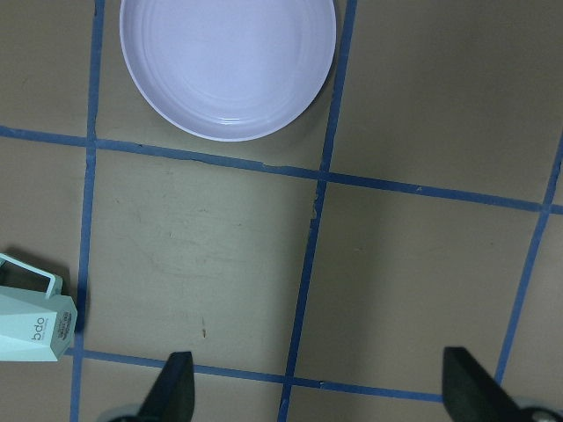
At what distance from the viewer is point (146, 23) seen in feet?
1.275

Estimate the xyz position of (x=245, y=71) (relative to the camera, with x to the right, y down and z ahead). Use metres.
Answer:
(-0.038, -0.140, 0.403)

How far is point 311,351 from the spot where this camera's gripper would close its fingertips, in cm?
32.3

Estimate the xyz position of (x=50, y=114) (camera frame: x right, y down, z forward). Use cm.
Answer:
(-23.8, -10.0, 41.5)

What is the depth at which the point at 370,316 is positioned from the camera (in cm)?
45.8

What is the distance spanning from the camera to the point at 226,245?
0.442m

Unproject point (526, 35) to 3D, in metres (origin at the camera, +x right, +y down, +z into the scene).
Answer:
(0.240, -0.175, 0.402)

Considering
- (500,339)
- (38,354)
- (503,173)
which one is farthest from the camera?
(500,339)

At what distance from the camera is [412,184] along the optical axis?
1.411 ft

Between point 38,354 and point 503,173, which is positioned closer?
point 38,354

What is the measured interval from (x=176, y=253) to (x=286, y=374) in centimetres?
18.9

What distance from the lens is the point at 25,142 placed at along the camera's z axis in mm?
420

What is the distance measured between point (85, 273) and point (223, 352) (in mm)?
176

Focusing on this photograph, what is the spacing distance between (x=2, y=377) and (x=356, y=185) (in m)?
0.462

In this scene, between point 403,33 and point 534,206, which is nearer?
point 403,33

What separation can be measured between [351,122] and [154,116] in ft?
0.660

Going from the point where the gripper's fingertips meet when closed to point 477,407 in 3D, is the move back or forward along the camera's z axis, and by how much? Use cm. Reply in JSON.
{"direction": "back", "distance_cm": 4.1}

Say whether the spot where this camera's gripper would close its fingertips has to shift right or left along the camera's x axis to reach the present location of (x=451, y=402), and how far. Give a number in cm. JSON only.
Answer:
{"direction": "right", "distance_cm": 4.5}

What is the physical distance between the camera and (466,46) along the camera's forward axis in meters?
0.404

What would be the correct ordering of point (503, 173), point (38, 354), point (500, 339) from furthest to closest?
point (500, 339), point (503, 173), point (38, 354)

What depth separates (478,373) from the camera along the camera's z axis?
12.5 cm

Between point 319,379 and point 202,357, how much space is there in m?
0.137

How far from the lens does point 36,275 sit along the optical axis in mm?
447

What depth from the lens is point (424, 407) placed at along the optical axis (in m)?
0.481

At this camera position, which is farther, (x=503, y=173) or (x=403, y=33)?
(x=503, y=173)

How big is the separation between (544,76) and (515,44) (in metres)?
0.046

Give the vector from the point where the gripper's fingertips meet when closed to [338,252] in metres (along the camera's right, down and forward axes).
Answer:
(0.047, -0.014, 0.284)
